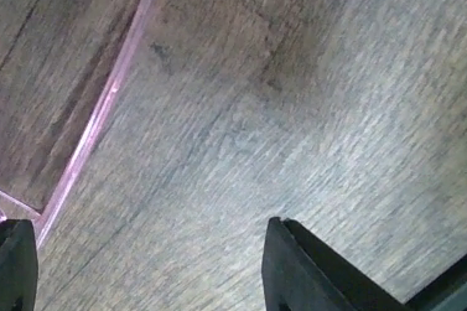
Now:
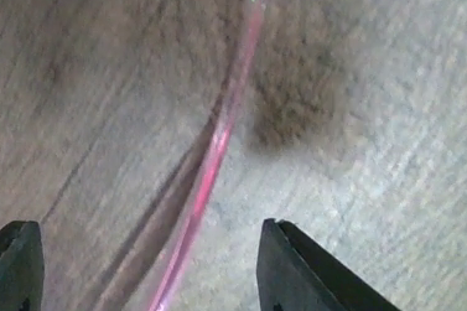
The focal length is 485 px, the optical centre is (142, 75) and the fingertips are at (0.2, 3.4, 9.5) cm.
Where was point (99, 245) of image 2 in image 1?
[50, 96]
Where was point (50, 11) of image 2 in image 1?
out of view
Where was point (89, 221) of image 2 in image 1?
[41, 68]
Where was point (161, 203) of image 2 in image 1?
[107, 47]
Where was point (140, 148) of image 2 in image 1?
out of view
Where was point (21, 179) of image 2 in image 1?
out of view
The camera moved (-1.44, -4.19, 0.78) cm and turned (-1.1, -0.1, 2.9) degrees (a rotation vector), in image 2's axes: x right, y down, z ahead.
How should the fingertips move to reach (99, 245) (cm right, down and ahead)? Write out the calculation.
In image 1: (50, 96)
Lens distortion: small
Without the rotation = (50, 96) rotated by (1.1, 0.1, -2.9) degrees = (52, 91)
Shift in y = 91 - 245 = -154 px
Pixels from centre = 91 - 75 = 16 px
Depth = (focal length × move down - pixels from centre × move ahead) / shift = (485 × (-4.19) - 16 × 0.78) / (-154) = (-2032.15 - 12.48) / (-154) = -2044.63 / (-154) = 13.3 cm
Right of the camera = (x - centre x) × depth / focal length = (99 - 142) × 13.3 / 485 = -1.2 cm
Down from the camera = (y - centre y) × depth / focal length = (245 - 75) × 13.3 / 485 = 4.7 cm
Offset = (right, down, depth) - fingertips = (-1.2, 4.7, 13.3) - (0.2, 3.4, 9.5) = (-1.4, 1.3, 3.8) cm
Would closing now pinch that exact spot? no
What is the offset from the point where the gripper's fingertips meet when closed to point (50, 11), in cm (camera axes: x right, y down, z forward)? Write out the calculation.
In image 1: out of view, so can't triangulate
Depth ≈ 10.9 cm
Right of the camera = (x - centre x) × depth / focal length = (50 - 142) × 10.9 / 485 = -2.1 cm
Down from the camera = (y - centre y) × depth / focal length = (11 - 75) × 10.9 / 485 = -1.4 cm
Offset = (right, down, depth) - fingertips = (-2.1, -1.4, 10.9) - (0.2, 3.4, 9.5) = (-2.3, -4.8, 1.4) cm
Would closing now pinch that exact spot? no
